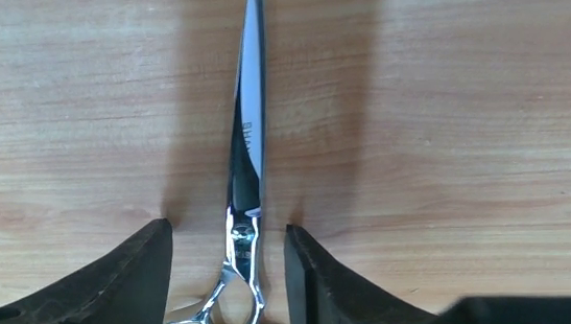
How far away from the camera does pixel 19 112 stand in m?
0.125

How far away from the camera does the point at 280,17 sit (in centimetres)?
11.1

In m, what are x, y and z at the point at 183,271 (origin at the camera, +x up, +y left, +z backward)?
(-0.040, 0.038, -0.162)

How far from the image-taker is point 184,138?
13.0cm

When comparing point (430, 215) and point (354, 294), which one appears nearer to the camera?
point (354, 294)

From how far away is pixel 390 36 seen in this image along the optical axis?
11.4cm

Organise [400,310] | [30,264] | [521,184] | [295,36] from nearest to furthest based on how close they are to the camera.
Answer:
1. [400,310]
2. [295,36]
3. [521,184]
4. [30,264]

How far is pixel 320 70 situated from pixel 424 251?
0.245ft

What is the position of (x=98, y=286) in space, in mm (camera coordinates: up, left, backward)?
(-25, 38, -87)

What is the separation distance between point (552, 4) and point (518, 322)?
0.100 meters

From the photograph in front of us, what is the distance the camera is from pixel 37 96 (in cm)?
12.2

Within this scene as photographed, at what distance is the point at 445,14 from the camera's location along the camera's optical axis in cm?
11.1

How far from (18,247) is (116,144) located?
6.5 centimetres

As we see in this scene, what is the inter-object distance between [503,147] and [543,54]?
0.088 feet

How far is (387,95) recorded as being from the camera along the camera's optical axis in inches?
4.83

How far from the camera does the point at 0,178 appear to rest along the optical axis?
0.138 meters

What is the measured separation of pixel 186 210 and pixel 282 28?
0.067 m

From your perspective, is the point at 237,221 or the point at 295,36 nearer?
the point at 295,36

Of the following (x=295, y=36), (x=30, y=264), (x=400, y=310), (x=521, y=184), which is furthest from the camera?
(x=30, y=264)

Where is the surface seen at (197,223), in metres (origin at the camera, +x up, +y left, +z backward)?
(-0.021, 0.030, -0.148)

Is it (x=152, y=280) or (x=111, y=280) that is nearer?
(x=111, y=280)

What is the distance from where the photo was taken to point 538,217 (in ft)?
0.478

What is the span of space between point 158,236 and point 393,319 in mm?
84
